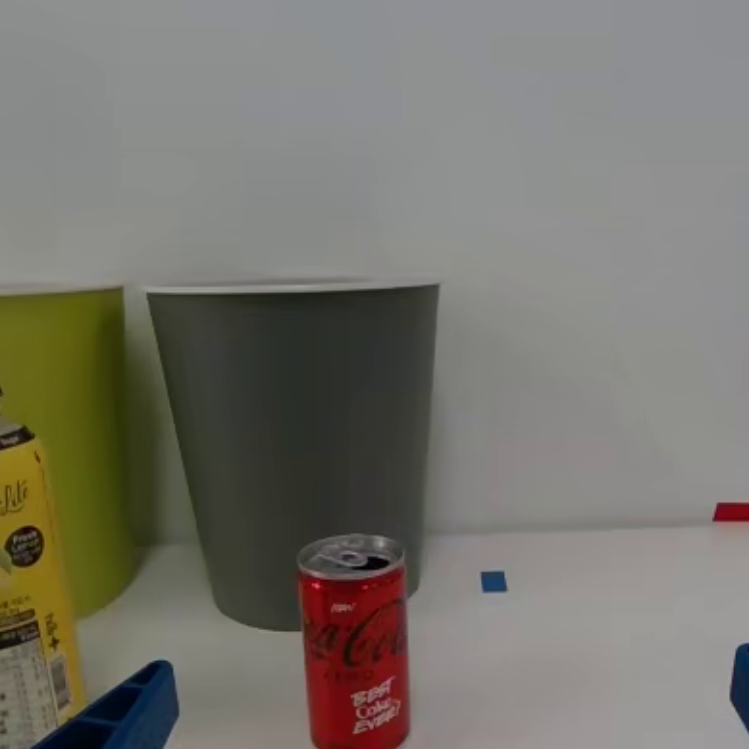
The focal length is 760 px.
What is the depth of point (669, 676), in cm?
45.5
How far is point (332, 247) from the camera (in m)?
0.617
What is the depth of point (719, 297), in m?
0.651
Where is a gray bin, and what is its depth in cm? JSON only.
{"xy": [280, 422], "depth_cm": 46.6}
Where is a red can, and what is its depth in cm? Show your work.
Pixel: (353, 605)
Opposite edges: (305, 650), (407, 647)
Size in pixels = √((407 - 305)² + (650 - 647)²) = 102 px
Physical size ≈ 5.0 cm
Depth = focal length · physical size / size in pixels = 760 · 5.0 / 102 = 37.3 cm
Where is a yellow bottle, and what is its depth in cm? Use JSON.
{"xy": [39, 674], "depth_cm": 36.8}
